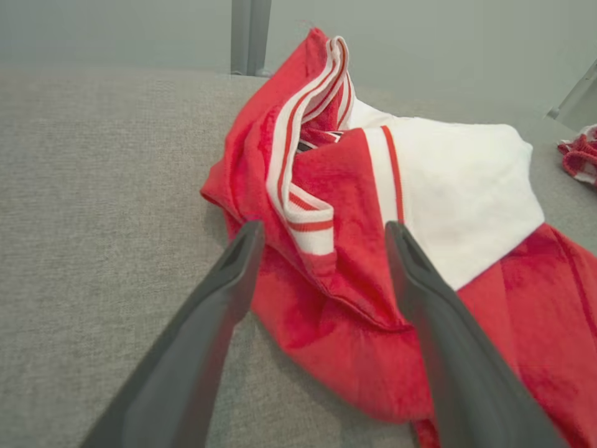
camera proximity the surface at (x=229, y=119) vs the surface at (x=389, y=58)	The surface at (x=229, y=119).
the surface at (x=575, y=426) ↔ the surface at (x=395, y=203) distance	10.1 cm.
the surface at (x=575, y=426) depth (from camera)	9.6 cm.
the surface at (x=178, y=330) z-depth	7.0 cm.
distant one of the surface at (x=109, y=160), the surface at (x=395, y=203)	The surface at (x=109, y=160).
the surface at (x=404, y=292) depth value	8.6 cm.
